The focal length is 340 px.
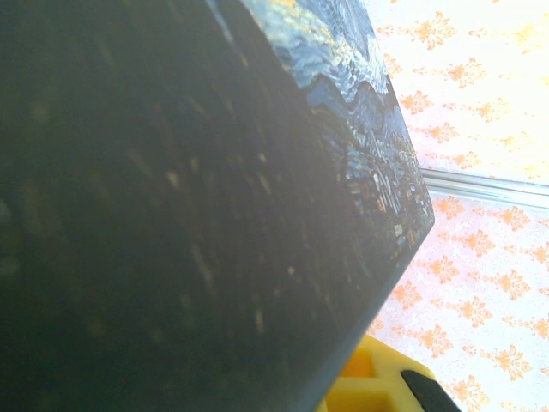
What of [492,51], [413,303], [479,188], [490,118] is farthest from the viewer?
[479,188]

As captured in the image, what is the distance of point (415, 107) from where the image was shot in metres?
0.613

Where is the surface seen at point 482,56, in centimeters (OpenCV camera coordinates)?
(31.1, -22.1, 48.9)

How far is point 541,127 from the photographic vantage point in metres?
0.566

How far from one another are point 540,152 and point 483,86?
199 mm

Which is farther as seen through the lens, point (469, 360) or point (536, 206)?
point (536, 206)

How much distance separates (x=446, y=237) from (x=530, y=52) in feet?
1.210

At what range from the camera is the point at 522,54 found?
0.469 m

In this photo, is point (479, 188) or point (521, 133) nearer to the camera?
point (521, 133)

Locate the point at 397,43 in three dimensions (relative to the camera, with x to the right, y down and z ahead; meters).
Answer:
(0.195, -0.250, 0.512)

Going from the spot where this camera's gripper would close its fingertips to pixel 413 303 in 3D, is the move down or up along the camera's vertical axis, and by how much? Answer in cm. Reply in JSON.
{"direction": "down", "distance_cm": 15.6}

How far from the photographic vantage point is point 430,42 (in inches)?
19.49

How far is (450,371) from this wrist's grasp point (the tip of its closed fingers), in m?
0.654

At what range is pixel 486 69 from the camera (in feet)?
1.657

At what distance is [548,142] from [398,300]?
0.389 m

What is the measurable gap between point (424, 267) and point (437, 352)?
0.161m

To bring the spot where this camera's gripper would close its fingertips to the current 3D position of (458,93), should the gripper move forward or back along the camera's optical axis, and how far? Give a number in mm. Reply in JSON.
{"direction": "forward", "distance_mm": 465}

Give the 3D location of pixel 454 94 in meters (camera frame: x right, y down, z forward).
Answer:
(0.310, -0.188, 0.563)

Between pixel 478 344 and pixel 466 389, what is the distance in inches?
3.20

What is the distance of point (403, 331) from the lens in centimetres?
64.2

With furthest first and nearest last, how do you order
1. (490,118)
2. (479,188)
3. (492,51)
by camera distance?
(479,188), (490,118), (492,51)

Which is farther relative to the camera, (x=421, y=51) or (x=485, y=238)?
(x=485, y=238)

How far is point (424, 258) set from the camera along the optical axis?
2.283 ft

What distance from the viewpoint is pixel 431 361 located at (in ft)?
2.006

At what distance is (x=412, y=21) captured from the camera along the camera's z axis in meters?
0.476

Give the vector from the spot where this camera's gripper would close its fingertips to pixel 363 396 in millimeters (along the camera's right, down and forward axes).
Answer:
(15, -2, -35)

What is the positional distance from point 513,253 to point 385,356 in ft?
2.489
